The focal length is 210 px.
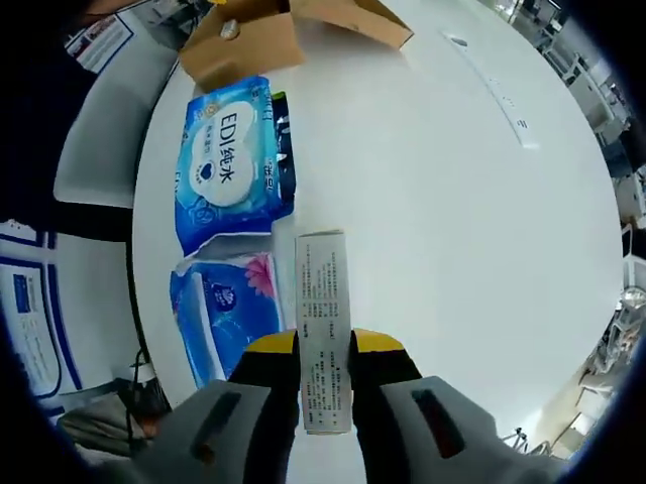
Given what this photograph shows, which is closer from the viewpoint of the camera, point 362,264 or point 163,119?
point 362,264

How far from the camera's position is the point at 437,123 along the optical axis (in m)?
0.189

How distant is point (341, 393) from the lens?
86 millimetres

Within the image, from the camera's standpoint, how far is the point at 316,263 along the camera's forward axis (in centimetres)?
11.1

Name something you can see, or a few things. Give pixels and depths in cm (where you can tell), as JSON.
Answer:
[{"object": "blue wipes pack", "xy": [230, 161], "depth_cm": 16.7}, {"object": "flat white pack", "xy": [323, 303], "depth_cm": 10.4}, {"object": "white power strip", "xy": [495, 86]}, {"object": "grey seat", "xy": [101, 131]}, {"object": "shoe box", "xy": [252, 40]}]

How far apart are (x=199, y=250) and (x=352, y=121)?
19.7 centimetres

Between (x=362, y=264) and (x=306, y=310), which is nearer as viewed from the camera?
(x=306, y=310)

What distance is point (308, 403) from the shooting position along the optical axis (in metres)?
0.086

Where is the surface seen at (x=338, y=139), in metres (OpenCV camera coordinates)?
(0.015, -0.099, 0.197)

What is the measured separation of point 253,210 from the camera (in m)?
0.163

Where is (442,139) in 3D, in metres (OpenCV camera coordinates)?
(0.129, -0.107, 0.186)

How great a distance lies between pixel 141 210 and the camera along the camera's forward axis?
0.216 meters

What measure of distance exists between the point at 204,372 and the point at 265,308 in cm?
7.6

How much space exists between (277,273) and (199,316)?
7.9 centimetres

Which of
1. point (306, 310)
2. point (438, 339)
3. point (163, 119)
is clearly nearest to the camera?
point (306, 310)

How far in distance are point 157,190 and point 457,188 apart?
0.359 metres

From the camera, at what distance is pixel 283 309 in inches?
7.11

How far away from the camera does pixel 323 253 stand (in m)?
0.113
